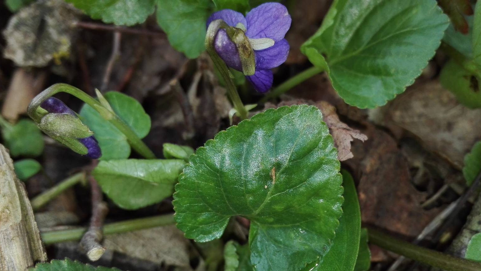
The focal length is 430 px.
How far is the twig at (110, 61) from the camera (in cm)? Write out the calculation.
Edges: (119, 32), (104, 92)
Real size ≈ 3.0 cm
Size in the image = √((119 - 104)² + (92 - 32)²) = 62 px
Distance from the camera = focal length × real size / size in the image = 430 × 3.0 / 62 = 20.8 cm
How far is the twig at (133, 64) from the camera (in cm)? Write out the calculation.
Edges: (145, 38), (119, 90)
Real size ≈ 2.8 cm
Size in the image = √((145 - 119)² + (90 - 38)²) = 58 px
Distance from the camera = focal length × real size / size in the image = 430 × 2.8 / 58 = 20.8 cm
